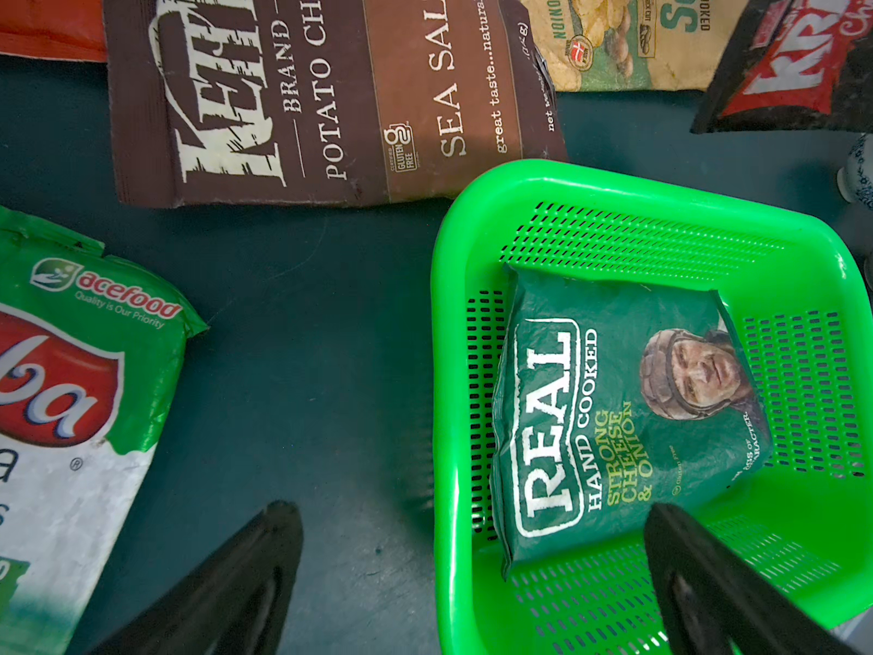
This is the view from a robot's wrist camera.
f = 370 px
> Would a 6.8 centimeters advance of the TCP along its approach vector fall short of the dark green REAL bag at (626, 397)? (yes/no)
yes
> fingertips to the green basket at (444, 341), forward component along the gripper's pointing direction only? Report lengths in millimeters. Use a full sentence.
Counting only the direction the gripper points, the green basket at (444, 341) is ahead of the jaw tips by 83 millimeters.
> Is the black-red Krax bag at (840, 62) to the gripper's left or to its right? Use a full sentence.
The lateral correction needed for the black-red Krax bag at (840, 62) is to the right.
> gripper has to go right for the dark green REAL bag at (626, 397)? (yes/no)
yes
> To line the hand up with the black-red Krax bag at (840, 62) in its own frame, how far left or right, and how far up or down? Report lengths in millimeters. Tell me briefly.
You'd move 238 millimeters to the right and 119 millimeters up.
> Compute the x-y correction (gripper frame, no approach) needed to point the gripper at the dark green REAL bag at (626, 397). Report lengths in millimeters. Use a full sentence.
It's 117 millimeters to the right and 89 millimeters down in the gripper's frame.
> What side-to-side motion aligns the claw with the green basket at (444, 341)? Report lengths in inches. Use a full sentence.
The side offset from the fingertips to the green basket at (444, 341) works out to 0.5 inches to the left.
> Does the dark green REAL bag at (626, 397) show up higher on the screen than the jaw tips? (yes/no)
Yes.
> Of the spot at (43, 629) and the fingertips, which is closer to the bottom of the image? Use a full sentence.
The spot at (43, 629) is nearer the bottom of the image than the fingertips.
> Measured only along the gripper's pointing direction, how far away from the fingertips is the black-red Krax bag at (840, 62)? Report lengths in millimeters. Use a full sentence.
Moving straight along its axis, the tool tip reaches the level of the black-red Krax bag at (840, 62) after 219 millimeters.
